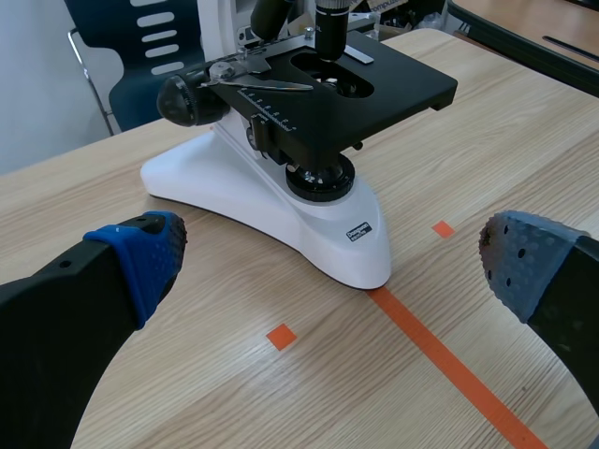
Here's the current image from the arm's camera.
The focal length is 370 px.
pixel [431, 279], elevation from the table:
0.0 centimetres
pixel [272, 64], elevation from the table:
17.7 centimetres
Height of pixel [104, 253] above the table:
24.6 centimetres
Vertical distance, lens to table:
31.1 centimetres
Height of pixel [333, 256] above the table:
4.5 centimetres
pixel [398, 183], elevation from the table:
0.0 centimetres
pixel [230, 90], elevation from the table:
17.4 centimetres
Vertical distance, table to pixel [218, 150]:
6.4 centimetres
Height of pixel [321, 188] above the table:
8.4 centimetres
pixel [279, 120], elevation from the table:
17.8 centimetres
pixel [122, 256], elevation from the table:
24.1 centimetres
